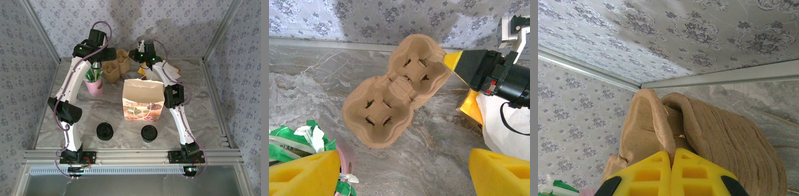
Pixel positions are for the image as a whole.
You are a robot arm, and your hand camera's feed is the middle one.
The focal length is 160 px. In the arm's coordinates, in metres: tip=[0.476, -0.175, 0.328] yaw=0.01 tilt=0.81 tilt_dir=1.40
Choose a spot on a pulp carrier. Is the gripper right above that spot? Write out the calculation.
Pulp carrier: at (391, 101)
Going straight down, the gripper lands at: (380, 156)
Offset right in the picture ≈ 0.011 m
Offset up in the picture ≈ 0.097 m
Picture right, in the arm's axes = (cos(yaw), sin(yaw)) = (cos(0.01), sin(0.01)) = (1.000, 0.010)
Picture up, in the arm's axes = (-sin(yaw), cos(yaw)) = (-0.010, 1.000)
Move = offset right · picture right + offset up · picture up = 0.011 · (1.000, 0.010) + 0.097 · (-0.010, 1.000) = (0.010, 0.097) m
Goal = tip + move = (0.476, -0.175) + (0.010, 0.097) = (0.486, -0.078) m
Length of the move = √(0.010² + 0.097²) = 0.098 m
Lined up (within 0.02 m)? 0.098 ≥ 0.02, so no
